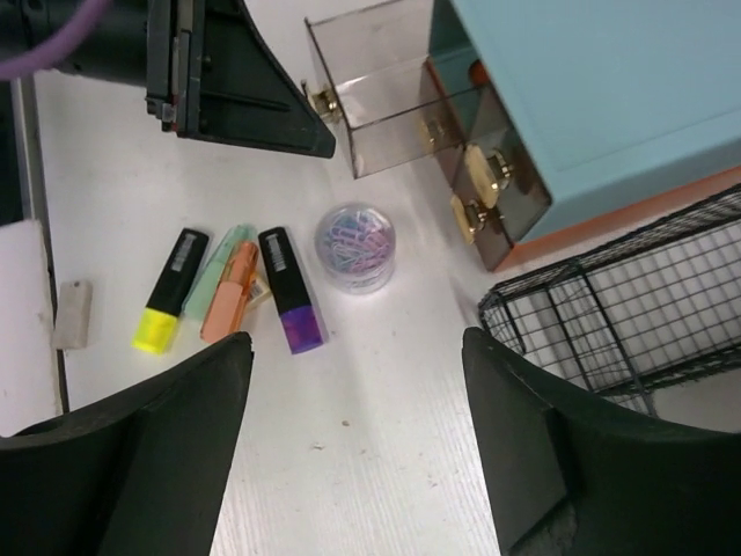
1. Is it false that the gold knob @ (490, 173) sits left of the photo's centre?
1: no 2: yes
2
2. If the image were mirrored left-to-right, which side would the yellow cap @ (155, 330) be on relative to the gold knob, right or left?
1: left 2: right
2
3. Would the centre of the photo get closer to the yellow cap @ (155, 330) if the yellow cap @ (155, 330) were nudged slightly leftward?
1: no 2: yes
1
